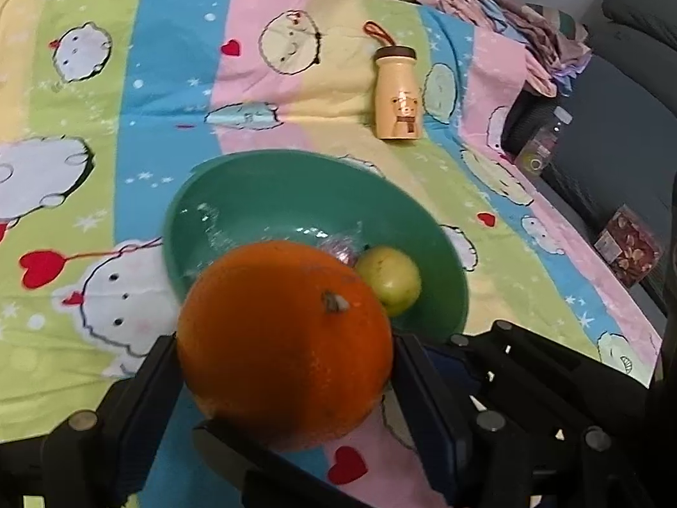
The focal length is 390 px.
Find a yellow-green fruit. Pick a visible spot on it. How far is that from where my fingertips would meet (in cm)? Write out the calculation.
Where the fingertips would meet: pixel (291, 346), depth ≈ 13.1 cm
Yellow-green fruit: pixel (387, 271), depth ≈ 27.9 cm
Ahead = object depth − fingertip depth = 27.9 − 13.1 = 14.8 cm
Right of the fingertips ≈ 6.9 cm
Down from the fingertips ≈ -1.5 cm
Straight-line distance = √(ahead² + right² + down²) = √(14.8² + 6.9² + (-1.5)²) = 16.4 cm
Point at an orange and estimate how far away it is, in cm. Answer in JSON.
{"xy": [284, 340], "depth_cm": 8.9}
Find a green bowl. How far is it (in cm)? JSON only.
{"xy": [238, 199], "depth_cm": 30.7}
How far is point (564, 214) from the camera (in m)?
0.64
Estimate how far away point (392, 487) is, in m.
0.21
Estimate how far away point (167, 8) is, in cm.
41.4
